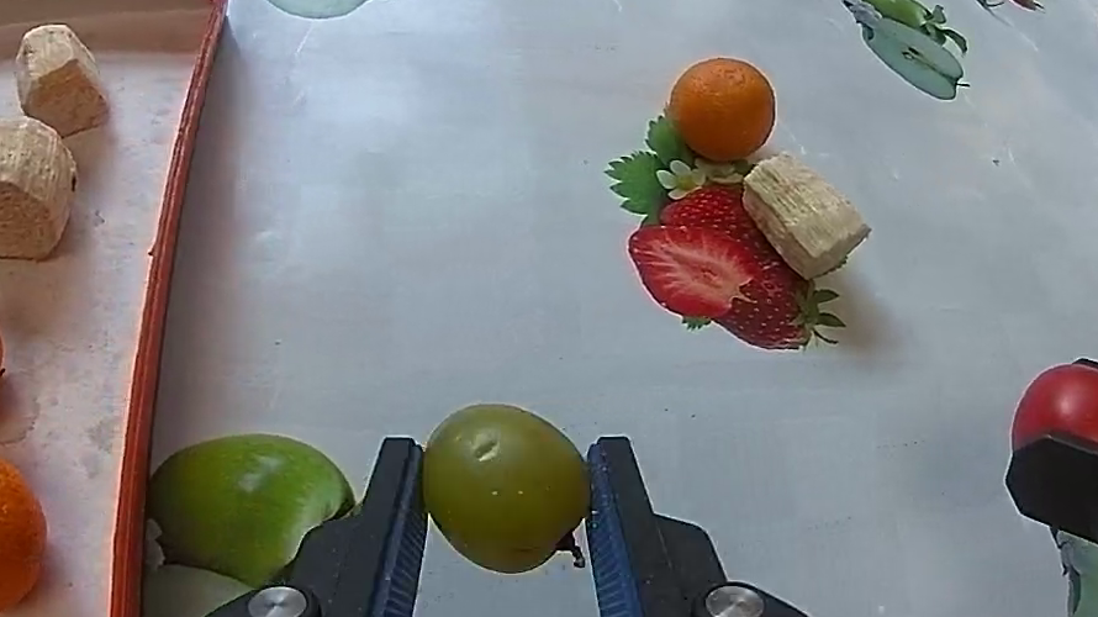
### What gripper opening do I need for the green tomato near (502, 476)?
2.6 cm.

### Work out how far the red tomato near (1085, 404) is from the camera's viewpoint.
A. 6.9 cm
B. 11.8 cm
B

### what is distance of the green tomato near (502, 476) to the camera
A. 11.0 cm
B. 6.1 cm
C. 3.4 cm
A

